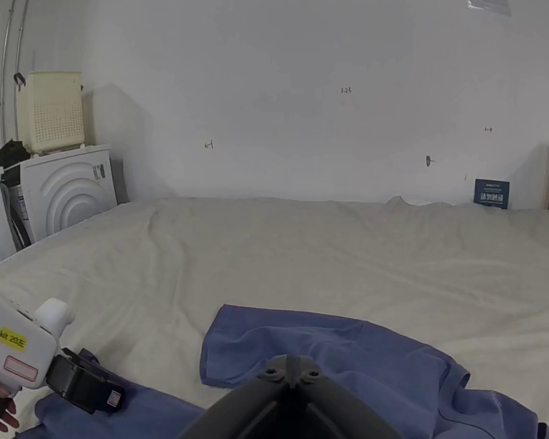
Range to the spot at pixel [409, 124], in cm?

95.7 centimetres.

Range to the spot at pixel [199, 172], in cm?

131.2 centimetres.

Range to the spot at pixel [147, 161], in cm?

139.6 centimetres.

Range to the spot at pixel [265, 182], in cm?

121.5 centimetres.

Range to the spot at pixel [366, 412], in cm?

6.2 centimetres.

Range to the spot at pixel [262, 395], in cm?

7.4 centimetres.

